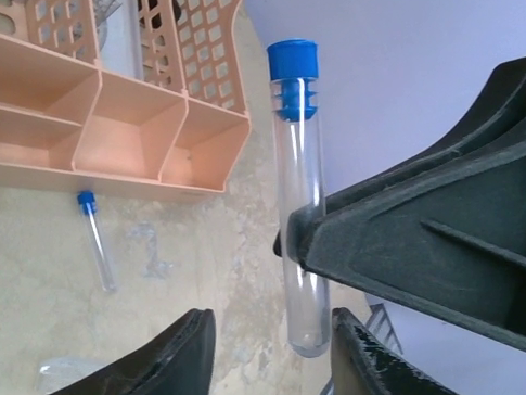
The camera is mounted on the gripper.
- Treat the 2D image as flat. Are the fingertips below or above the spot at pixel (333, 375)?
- above
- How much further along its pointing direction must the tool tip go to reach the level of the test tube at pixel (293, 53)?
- 3.0 centimeters
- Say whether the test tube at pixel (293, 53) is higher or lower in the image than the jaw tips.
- higher
